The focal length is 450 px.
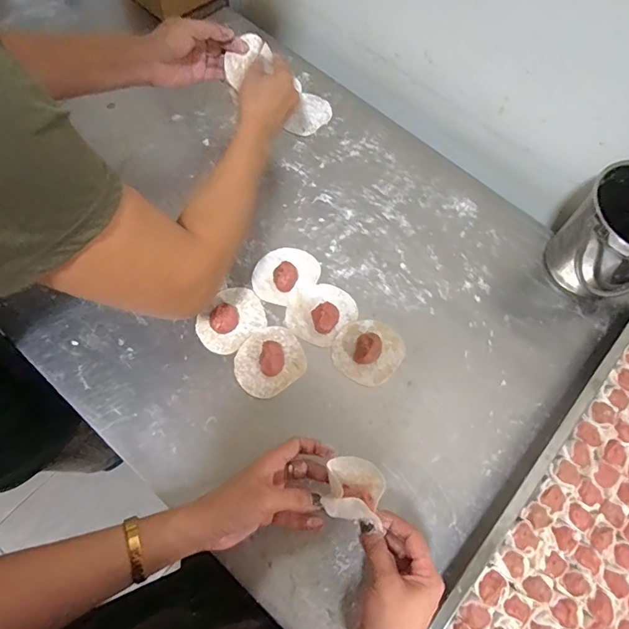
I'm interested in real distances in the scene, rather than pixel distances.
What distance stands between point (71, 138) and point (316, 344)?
0.35 m

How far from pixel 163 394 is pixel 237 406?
8.6cm

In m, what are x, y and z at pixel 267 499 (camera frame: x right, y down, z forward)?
(-0.040, 0.159, 0.391)

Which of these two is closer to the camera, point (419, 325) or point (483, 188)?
point (419, 325)

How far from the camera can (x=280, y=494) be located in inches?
15.77

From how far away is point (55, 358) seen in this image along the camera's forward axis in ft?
1.75

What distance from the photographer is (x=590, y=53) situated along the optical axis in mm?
540

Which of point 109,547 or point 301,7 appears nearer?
point 109,547

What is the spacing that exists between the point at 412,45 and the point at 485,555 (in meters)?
0.73

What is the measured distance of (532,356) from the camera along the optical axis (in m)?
0.58

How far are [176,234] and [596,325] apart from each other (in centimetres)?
54.6

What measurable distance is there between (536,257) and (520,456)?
0.935 ft

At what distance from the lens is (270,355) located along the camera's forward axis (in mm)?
534

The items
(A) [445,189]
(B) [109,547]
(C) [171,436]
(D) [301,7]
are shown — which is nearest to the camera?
(B) [109,547]

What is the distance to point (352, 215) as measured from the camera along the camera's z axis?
2.111ft

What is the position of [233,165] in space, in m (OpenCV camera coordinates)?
(-0.088, -0.162, 0.490)

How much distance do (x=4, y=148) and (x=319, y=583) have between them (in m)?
0.46

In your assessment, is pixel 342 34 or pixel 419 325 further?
pixel 342 34

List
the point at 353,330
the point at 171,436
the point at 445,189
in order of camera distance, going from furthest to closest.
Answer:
1. the point at 445,189
2. the point at 353,330
3. the point at 171,436

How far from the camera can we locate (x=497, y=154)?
70.2 cm

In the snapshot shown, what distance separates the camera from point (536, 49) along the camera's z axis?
1.909 ft

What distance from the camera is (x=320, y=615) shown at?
454 mm

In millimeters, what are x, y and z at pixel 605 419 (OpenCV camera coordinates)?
(334, 120, 521)
